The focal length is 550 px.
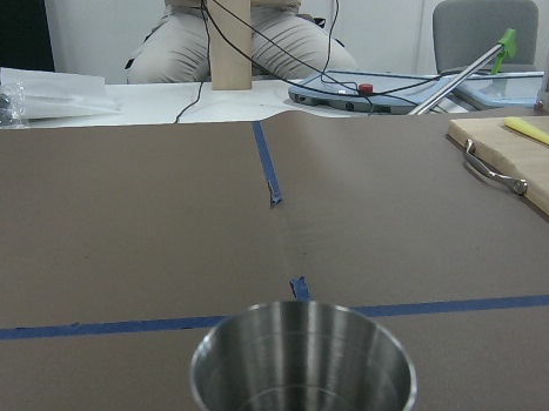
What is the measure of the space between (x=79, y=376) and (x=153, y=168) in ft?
0.945

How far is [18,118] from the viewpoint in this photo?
35.61 inches

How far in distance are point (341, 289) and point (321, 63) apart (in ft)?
3.822

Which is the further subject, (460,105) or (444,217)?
(460,105)

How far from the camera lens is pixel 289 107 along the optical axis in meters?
1.127

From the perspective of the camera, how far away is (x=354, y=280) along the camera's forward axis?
1.175ft

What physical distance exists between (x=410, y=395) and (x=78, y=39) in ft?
8.394

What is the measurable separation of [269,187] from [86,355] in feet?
0.800

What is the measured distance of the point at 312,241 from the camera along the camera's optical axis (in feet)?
1.329

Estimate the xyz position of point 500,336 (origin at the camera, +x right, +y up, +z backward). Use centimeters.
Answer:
(12.5, -7.3, -30.7)

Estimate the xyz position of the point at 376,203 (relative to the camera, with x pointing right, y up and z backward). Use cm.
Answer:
(8.6, 0.2, -46.4)

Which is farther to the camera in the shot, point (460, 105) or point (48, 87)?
point (460, 105)

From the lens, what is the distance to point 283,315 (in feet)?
0.459

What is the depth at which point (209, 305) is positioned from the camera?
333mm

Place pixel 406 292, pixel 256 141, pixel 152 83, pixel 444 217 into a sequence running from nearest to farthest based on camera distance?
pixel 406 292 → pixel 444 217 → pixel 256 141 → pixel 152 83

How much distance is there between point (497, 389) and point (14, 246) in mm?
332

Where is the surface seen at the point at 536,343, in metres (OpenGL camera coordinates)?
(0.143, -0.075, -0.302)

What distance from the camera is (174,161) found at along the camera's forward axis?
554mm

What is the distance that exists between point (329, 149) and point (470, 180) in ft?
0.487

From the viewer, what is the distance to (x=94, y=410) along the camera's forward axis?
0.844 ft

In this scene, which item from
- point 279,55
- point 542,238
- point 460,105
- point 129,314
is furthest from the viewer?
point 279,55

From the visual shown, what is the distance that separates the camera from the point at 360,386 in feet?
0.444
